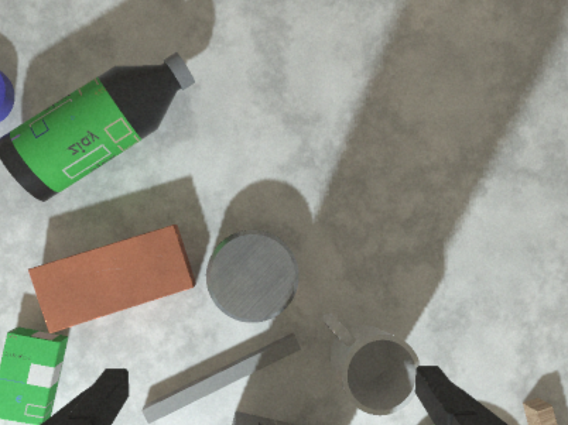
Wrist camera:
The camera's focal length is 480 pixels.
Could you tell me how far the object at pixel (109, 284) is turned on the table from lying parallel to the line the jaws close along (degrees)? 17
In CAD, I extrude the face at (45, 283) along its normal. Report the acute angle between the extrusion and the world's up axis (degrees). 0
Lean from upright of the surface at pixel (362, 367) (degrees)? 90
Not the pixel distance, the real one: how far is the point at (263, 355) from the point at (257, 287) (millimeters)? 71
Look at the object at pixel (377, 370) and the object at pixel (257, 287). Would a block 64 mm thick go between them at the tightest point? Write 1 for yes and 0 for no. 0
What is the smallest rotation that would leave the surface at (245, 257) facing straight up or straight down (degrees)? 0
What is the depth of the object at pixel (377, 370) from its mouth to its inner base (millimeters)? 63
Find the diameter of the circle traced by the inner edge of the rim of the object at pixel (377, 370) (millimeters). 61
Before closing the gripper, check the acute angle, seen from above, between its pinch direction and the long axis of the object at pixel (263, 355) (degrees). 25
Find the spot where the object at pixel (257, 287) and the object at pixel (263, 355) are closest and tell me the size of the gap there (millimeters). 28
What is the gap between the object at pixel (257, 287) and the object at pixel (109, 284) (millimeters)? 11
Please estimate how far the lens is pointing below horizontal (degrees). 83
